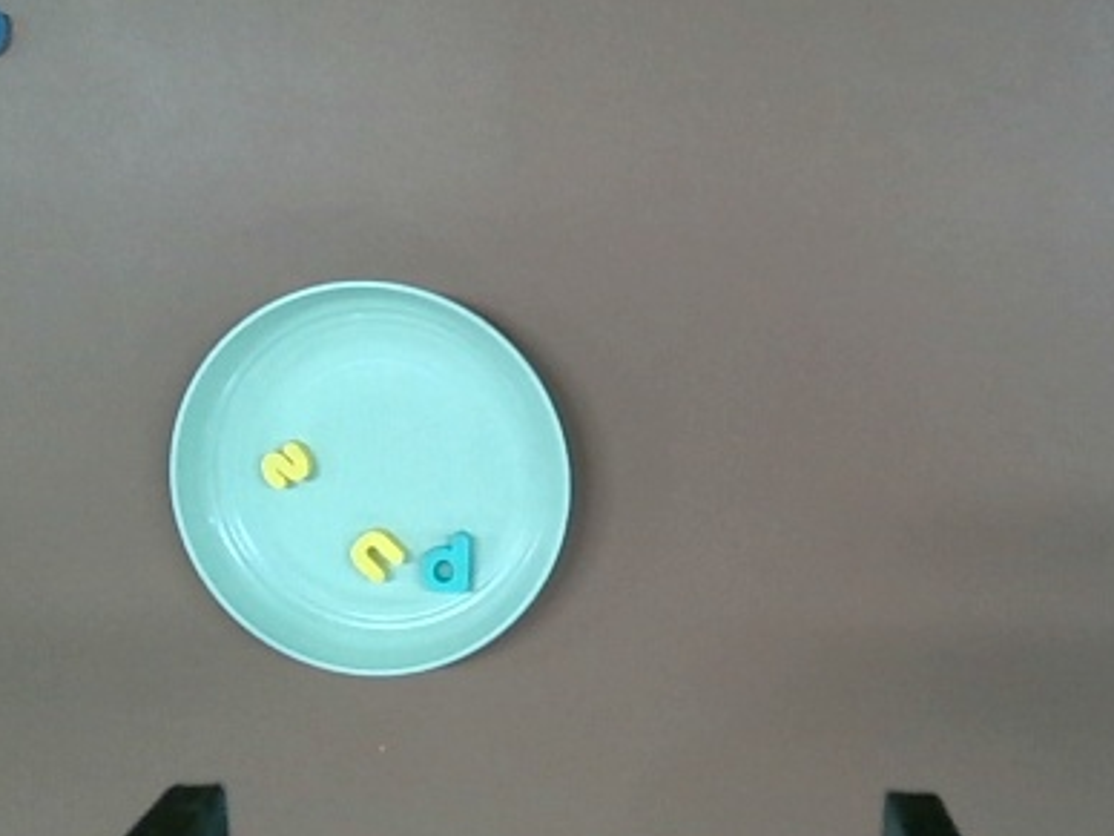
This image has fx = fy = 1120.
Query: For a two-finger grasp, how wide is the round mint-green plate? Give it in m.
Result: 0.198 m
